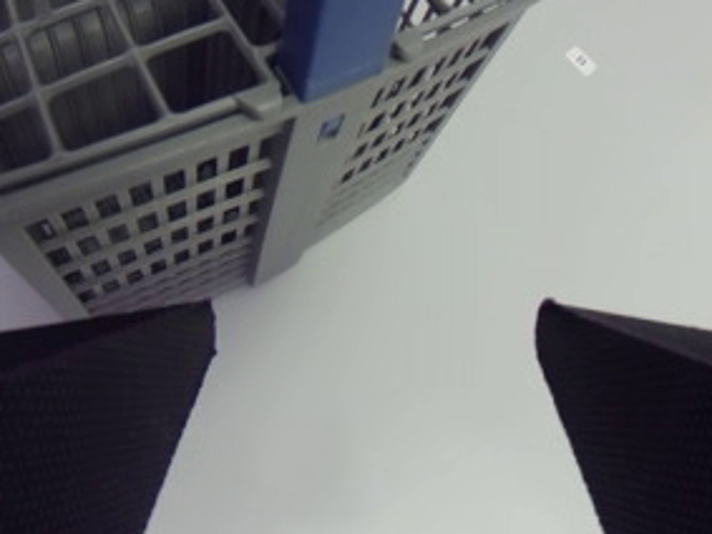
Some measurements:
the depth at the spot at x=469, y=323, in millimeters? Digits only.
223
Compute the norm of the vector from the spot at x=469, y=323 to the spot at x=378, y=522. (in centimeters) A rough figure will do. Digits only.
8
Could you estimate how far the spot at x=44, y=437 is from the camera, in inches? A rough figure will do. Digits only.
2
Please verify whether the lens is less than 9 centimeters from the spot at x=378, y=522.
No.
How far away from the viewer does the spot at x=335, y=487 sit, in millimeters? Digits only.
190
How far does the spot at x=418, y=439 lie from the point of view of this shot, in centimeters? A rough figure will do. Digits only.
20
